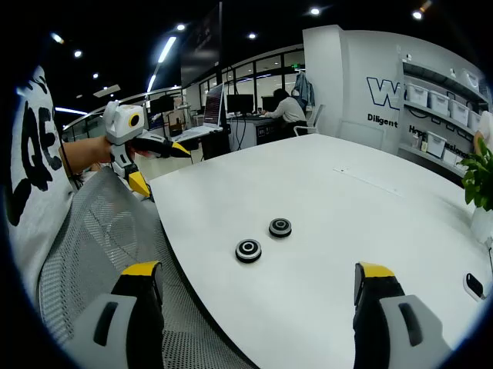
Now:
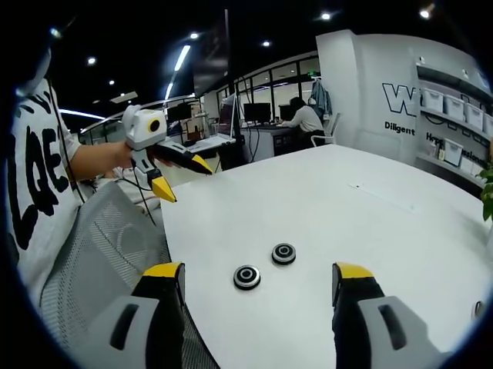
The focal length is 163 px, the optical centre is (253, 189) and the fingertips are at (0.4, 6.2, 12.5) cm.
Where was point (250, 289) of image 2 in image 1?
[252, 261]
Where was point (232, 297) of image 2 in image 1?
[235, 271]
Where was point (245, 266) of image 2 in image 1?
[246, 239]
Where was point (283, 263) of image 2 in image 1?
[280, 235]
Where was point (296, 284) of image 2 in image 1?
[295, 257]
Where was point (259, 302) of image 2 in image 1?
[261, 275]
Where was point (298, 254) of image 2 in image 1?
[293, 228]
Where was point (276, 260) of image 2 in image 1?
[273, 233]
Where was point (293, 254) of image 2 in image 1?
[289, 228]
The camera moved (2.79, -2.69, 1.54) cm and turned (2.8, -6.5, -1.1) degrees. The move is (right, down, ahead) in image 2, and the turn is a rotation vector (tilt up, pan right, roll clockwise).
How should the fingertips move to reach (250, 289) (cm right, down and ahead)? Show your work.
In image 1: (252, 261)
Lens distortion: large, but it has little effect on this depth
Corrected for the turn = (252, 261) rotated by (-2.8, 6.5, 1.1) degrees = (269, 271)
Disparity in x = 269 - 250 = 19 px
Pixels from centre = 269 - 253 = 16 px
Depth = (focal length · move right - pixels from centre · move ahead) / disparity = (163 · 2.79 - 16 · 1.54) / 19 = (454.77 - 24.64) / 19 = 430.13 / 19 = 22.6 cm
Right of the camera ≈ -0.5 cm
Down from the camera ≈ 16.0 cm
Offset = (right, down, depth) - fingertips = (-0.5, 16.0, 22.6) - (0.4, 6.2, 12.5) = (-0.9, 9.8, 10.1) cm
Between the fingers? no
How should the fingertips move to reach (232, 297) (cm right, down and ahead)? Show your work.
In image 1: (235, 271)
Lens distortion: too large to triangulate
Depth by eye ≈ 20.9 cm
Right of the camera ≈ -3.2 cm
Down from the camera ≈ 16.7 cm
Offset = (right, down, depth) - fingertips = (-3.2, 16.7, 20.9) - (0.4, 6.2, 12.5) = (-3.6, 10.5, 8.4) cm
Between the fingers? no
